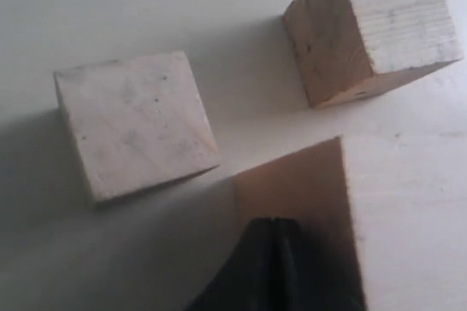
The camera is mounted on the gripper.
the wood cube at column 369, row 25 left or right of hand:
Right
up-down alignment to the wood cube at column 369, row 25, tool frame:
5.6 cm up
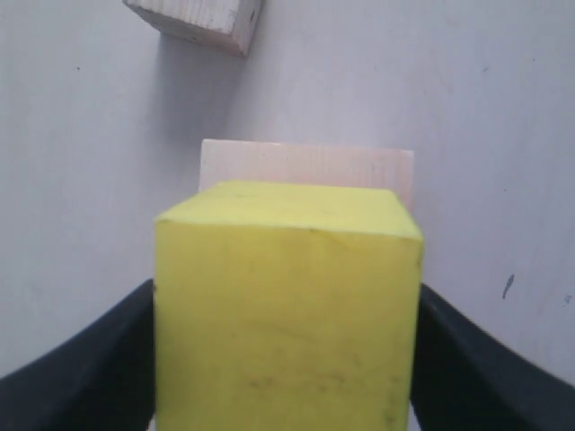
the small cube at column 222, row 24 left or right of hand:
Left
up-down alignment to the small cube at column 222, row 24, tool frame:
7.3 cm up
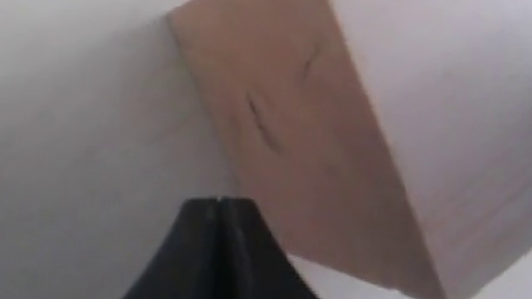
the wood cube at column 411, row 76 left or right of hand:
Right
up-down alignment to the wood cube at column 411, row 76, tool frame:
3.3 cm up
